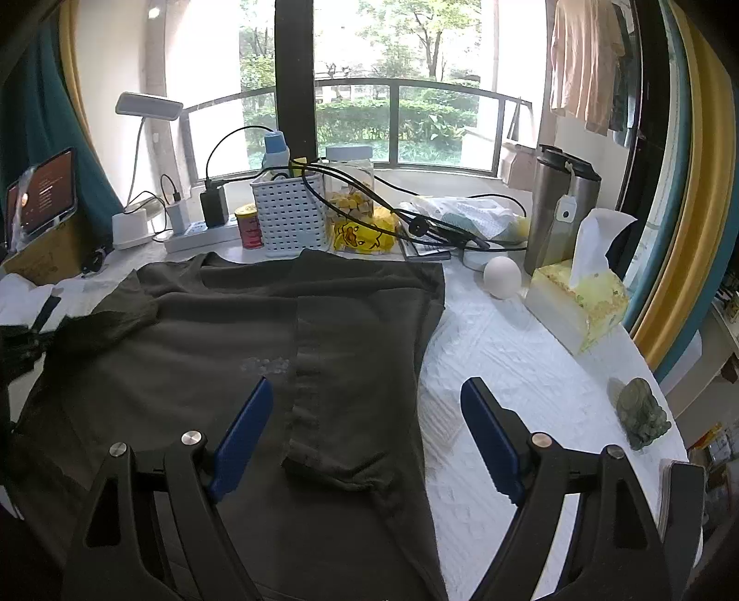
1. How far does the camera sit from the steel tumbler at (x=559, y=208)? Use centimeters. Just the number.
23.3
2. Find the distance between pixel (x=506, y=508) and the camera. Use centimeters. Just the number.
13.1
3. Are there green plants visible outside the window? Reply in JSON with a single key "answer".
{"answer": "yes"}
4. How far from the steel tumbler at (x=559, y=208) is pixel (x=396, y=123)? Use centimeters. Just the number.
171.4
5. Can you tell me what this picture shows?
A gripper with two blue-padded fingers reaches over a white-covered table where a dark garment is spread out, with cables, a basket, a tissue box and other household items near a bright window.
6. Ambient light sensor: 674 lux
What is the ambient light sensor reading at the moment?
The ambient light sensor reads 674 lux.
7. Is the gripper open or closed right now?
It's open.
